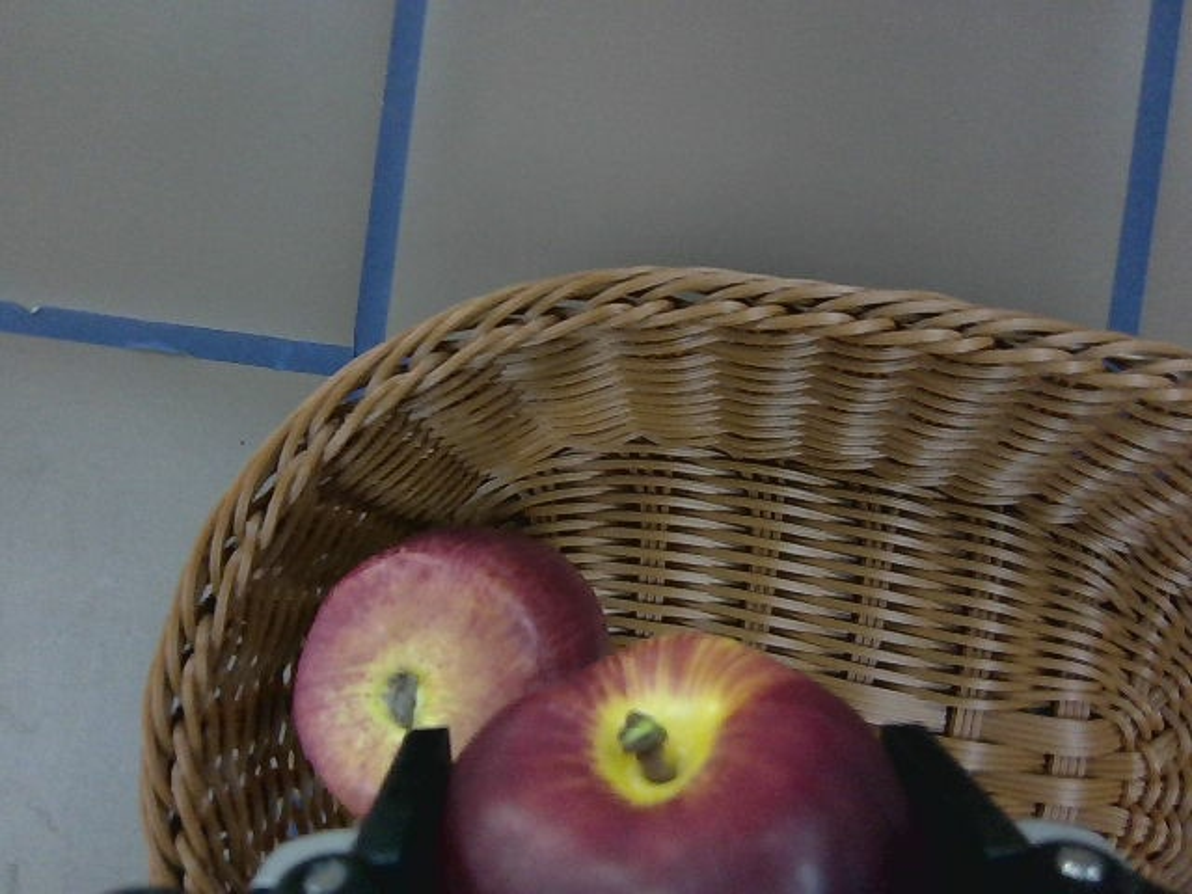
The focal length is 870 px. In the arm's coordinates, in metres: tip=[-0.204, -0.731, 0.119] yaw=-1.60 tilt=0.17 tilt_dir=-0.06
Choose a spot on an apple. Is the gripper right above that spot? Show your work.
Apple: pixel (460, 619)
Spot straight below the gripper: (664, 760)
Error right in the picture ≈ -0.043 m
Error up in the picture ≈ 0.023 m
Picture right, in the arm's axes = (cos(yaw), sin(yaw)) = (cos(-1.60), sin(-1.60)) = (-0.029, -1.000)
Picture up, in the arm's axes = (-sin(yaw), cos(yaw)) = (1.000, -0.029)
Move = error right × picture right + error up × picture up = -0.043 × (-0.029, -1.000) + 0.023 × (1.000, -0.029) = (0.024, 0.042) m
Target = tip + move = (-0.204, -0.731) + (0.024, 0.042) = (-0.180, -0.689) m
Length of the move = √(0.024² + 0.042²) = 0.048 m
Lined up (within 0.02 m)? 0.048 ≥ 0.02, so no
